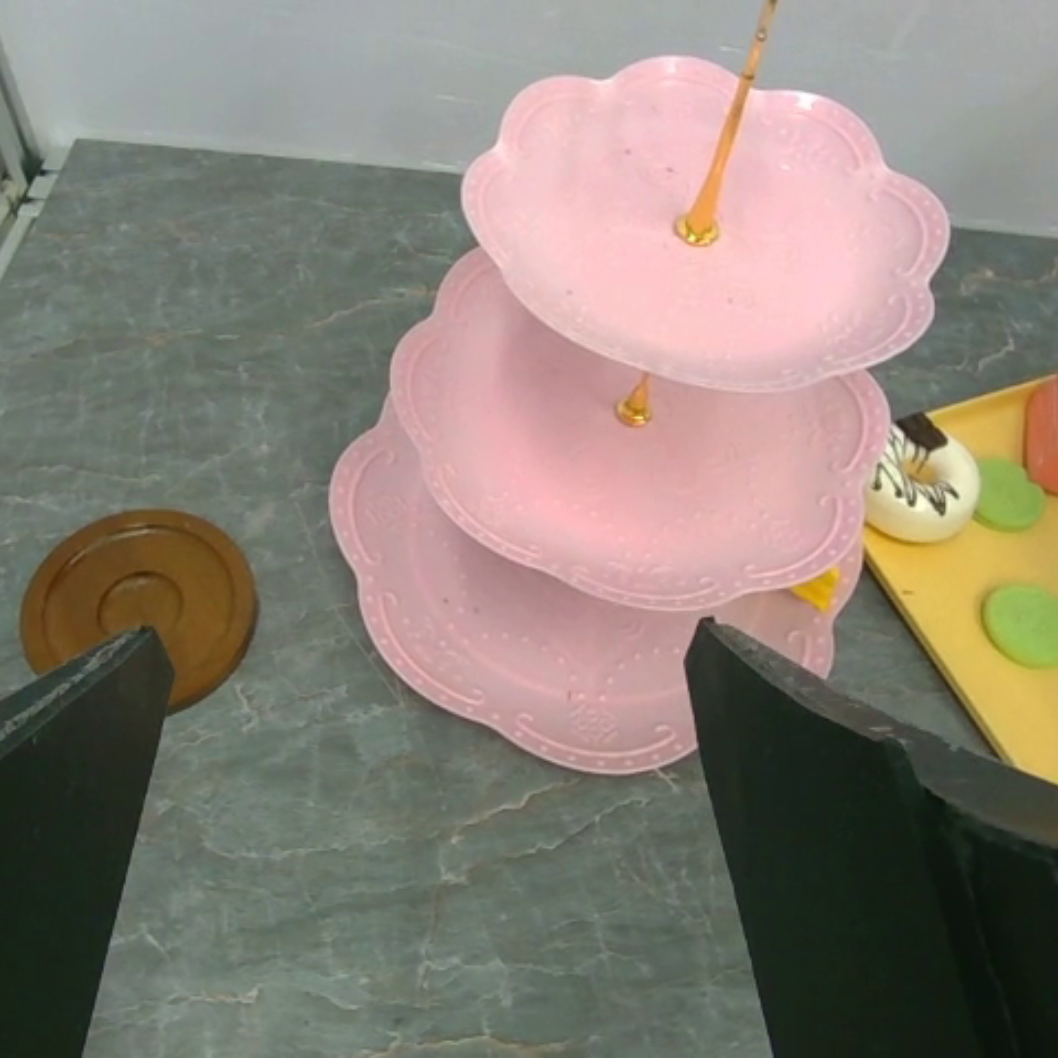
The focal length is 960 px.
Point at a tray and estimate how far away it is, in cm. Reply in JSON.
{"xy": [1030, 706], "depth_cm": 45.0}
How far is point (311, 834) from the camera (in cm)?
40.8
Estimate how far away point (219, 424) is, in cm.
52.6
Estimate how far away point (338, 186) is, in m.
0.639
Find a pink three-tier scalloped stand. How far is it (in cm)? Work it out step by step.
Position in the image: (549, 530)
Edges: (403, 340), (862, 485)
Size in the image = sqrt((862 - 403)**2 + (485 - 340)**2) = 481 px
Real size ~ 19.5 cm
Depth = focal length * real size / size in the image = 960 * 19.5 / 481 = 38.9 cm
